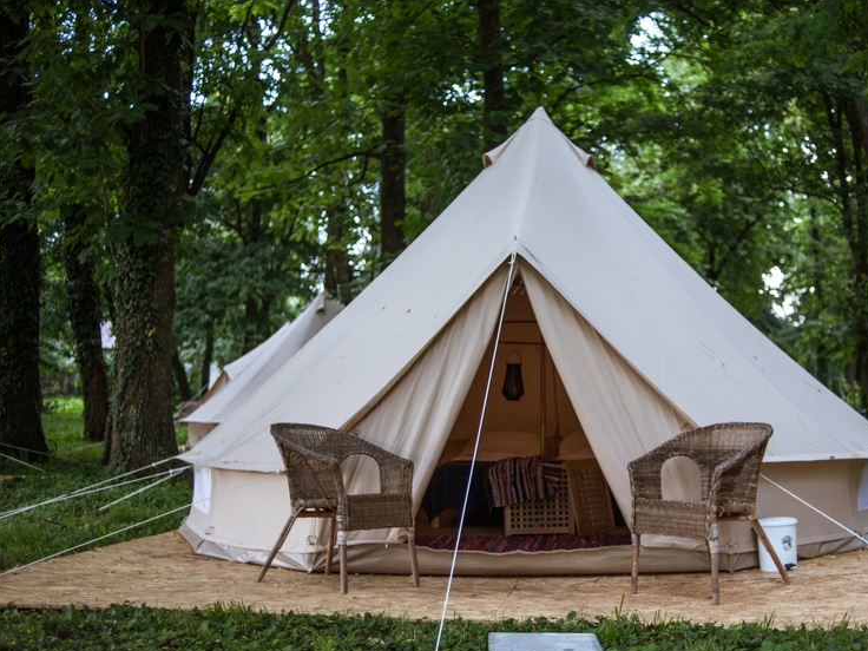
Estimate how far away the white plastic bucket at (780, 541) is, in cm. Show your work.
Opposite edges: (775, 516), (775, 572)
Real span ≈ 29.5 cm
Apparent span = 572 - 516 = 56 px
Focal length ≈ 1050 px
Distance from the camera = focal length · real span / apparent span = 1050 · 29.5 / 56 = 553.1 cm
